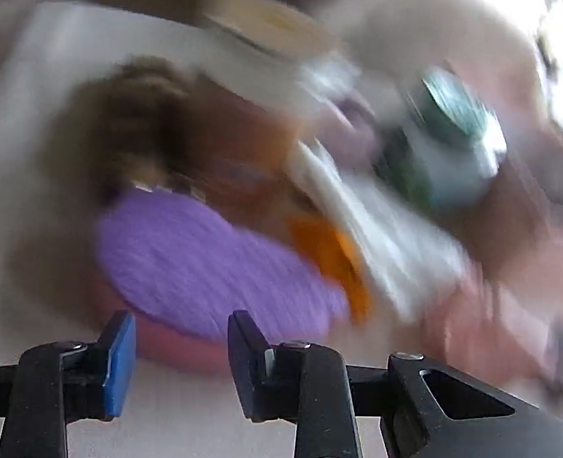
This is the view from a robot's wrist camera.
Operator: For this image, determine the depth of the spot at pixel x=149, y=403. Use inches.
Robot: About 7.5 inches.
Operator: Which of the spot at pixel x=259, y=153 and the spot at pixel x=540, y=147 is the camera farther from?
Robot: The spot at pixel x=540, y=147.
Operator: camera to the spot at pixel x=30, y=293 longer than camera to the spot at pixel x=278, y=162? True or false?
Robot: False.
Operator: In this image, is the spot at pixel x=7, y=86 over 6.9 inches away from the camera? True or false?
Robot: True.
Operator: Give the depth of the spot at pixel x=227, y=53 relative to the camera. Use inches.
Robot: About 8.9 inches.
